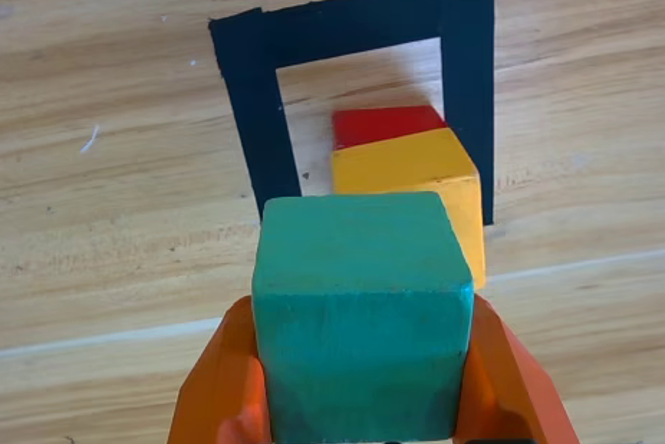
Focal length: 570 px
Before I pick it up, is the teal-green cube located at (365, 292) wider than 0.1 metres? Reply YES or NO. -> NO.
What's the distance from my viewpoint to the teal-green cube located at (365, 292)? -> 10.4 centimetres.
